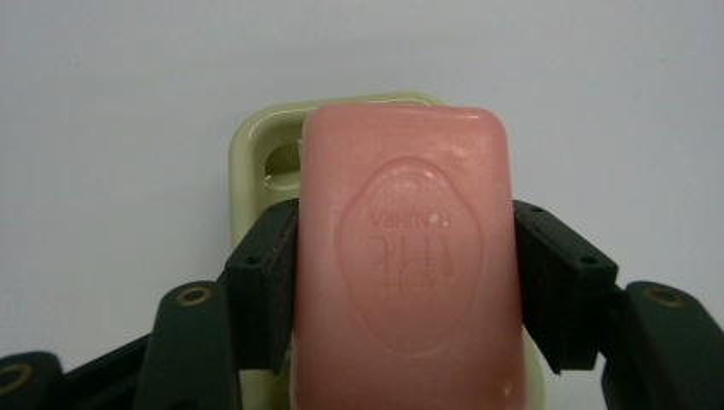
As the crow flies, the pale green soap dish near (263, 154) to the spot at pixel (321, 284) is 7.6 centimeters.
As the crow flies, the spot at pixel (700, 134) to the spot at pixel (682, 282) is 8.2 centimeters.
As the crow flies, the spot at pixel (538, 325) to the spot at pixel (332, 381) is 4.4 centimeters.
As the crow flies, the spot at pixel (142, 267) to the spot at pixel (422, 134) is 12.1 centimeters.
